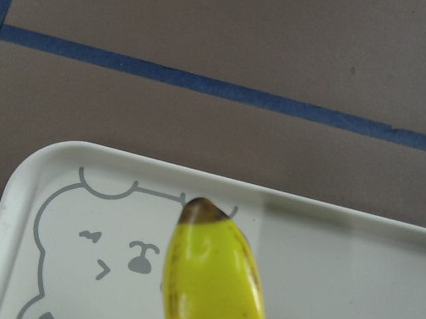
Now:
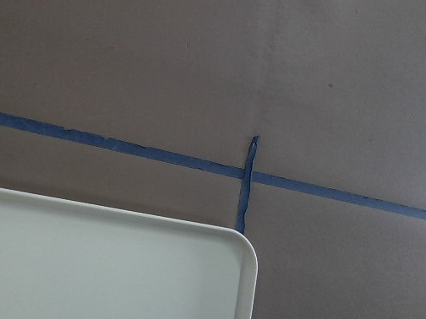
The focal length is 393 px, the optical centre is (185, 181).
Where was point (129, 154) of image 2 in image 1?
out of view
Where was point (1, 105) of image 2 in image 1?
[315, 94]
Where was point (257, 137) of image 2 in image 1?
out of view
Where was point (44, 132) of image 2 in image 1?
[369, 131]
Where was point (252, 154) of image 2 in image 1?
out of view
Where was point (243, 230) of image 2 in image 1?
out of view
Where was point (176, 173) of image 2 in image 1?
out of view
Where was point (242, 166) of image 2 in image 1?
out of view
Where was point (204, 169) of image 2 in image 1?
out of view
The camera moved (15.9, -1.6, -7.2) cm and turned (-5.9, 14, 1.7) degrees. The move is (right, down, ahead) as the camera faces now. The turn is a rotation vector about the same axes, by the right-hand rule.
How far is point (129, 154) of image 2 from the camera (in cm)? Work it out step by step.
In image 1: out of view, so can't triangulate
Depth ~ 33.3 cm
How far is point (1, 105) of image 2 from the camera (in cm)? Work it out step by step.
In image 1: (315, 94)
Lens distortion: small
Corrected for the turn = (315, 94) rotated by (5.9, -14, -1.7) degrees = (214, 53)
Parallax in x = 214 - 1 = 213 px
Pixels from centre = 214 - 185 = 29 px
Depth = (focal length * move right - pixels from centre * move ahead) / parallax = (393 * 15.9 - 29 * (-7.2)) / 213 = (6248.7 - (-208.8)) / 213 = 6457.5 / 213 = 30.3 cm
